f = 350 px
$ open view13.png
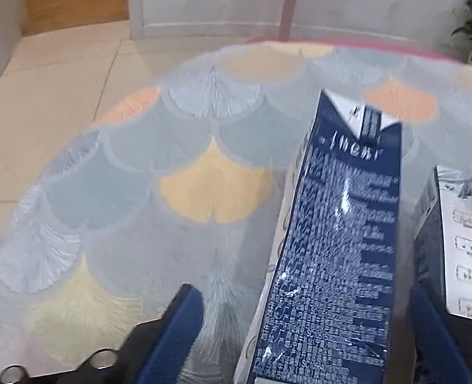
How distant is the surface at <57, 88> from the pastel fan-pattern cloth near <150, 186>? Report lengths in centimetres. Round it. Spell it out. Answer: One hundred forty-six centimetres.
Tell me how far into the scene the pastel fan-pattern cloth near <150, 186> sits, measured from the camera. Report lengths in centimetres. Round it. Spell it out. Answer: Eighteen centimetres.
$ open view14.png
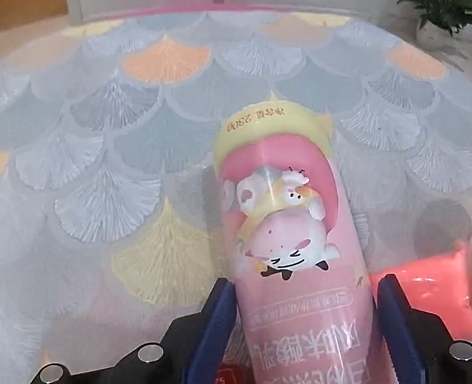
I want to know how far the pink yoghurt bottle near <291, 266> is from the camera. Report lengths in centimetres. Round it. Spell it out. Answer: Eleven centimetres.
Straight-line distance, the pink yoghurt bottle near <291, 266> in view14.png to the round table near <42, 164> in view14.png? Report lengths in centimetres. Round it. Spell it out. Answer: Fifteen centimetres.
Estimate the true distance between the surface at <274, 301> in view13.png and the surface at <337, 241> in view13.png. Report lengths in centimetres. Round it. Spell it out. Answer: Three centimetres.
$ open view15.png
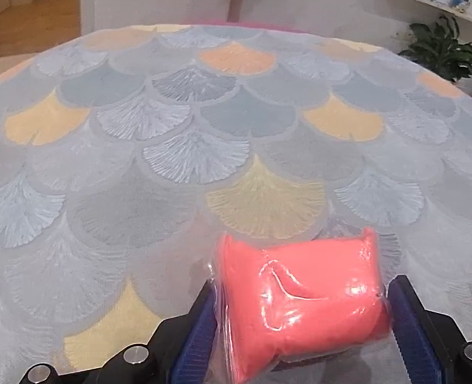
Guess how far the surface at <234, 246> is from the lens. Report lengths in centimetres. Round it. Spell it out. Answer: Twelve centimetres.
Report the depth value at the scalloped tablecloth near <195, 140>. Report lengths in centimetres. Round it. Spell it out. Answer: Nineteen centimetres.
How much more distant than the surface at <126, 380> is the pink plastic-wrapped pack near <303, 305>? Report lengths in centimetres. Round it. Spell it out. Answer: Three centimetres.
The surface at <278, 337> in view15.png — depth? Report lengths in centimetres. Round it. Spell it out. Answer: Ten centimetres.
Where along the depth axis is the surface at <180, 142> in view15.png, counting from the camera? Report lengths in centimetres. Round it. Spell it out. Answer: Nineteen centimetres.
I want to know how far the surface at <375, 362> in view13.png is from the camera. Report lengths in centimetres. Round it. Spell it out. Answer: Eight centimetres.
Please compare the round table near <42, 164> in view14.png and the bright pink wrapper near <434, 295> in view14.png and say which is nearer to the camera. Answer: The bright pink wrapper.
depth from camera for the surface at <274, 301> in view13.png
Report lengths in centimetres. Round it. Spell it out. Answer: Nine centimetres.
